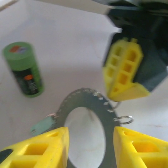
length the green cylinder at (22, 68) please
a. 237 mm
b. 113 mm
b.
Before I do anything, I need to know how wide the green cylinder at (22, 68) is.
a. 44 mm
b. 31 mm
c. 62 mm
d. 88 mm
a.
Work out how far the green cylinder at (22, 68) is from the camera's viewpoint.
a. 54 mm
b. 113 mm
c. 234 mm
c.
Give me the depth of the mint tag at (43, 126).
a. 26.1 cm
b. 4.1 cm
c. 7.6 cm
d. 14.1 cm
a.
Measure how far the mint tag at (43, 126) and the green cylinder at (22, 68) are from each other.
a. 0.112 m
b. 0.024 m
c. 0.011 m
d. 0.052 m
a.
